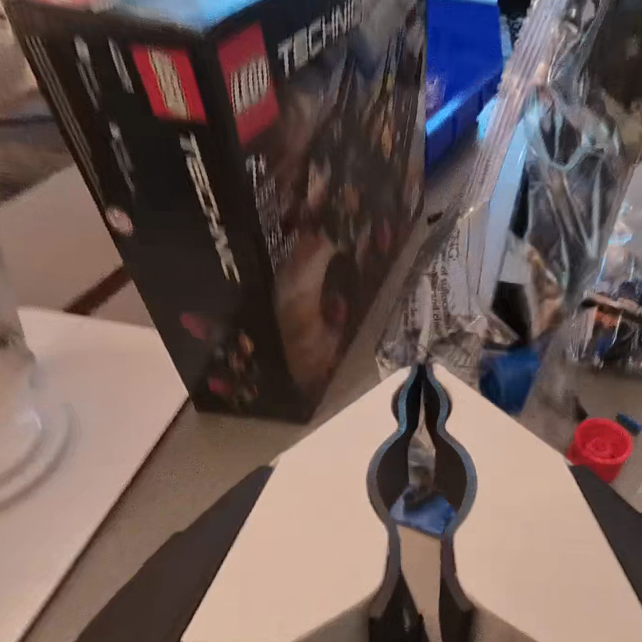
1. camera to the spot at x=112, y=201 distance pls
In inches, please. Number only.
9.3
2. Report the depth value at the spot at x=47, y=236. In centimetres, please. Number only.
49.1
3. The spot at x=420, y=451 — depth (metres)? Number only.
0.230
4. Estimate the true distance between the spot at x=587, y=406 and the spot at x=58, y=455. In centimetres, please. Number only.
30.3
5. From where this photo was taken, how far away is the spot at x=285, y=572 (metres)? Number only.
0.071
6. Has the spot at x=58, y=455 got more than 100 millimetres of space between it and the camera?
Yes.
